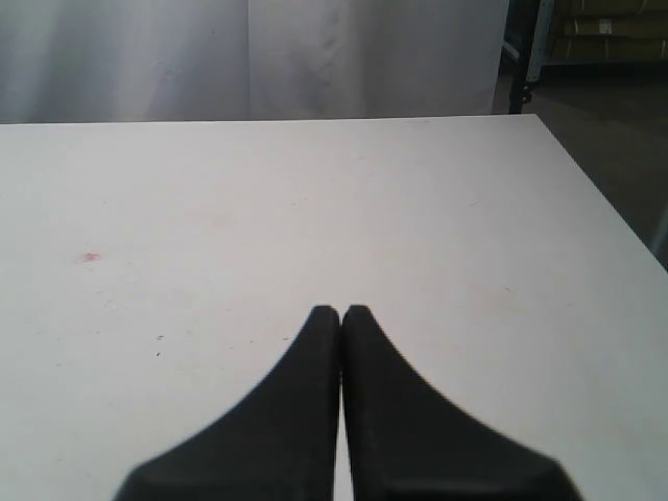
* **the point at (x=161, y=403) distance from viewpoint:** 12.5 in.
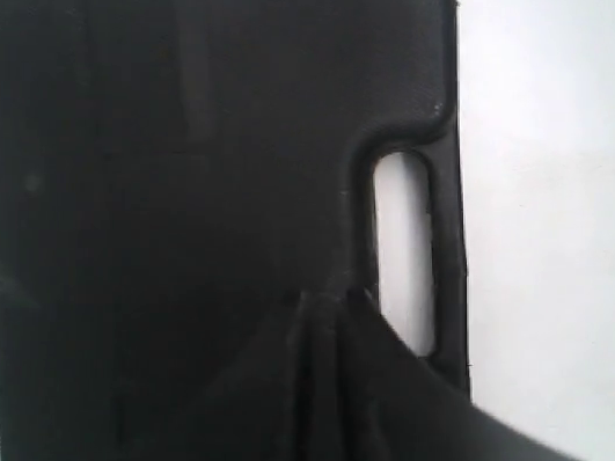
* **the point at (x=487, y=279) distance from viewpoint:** 11.1 in.
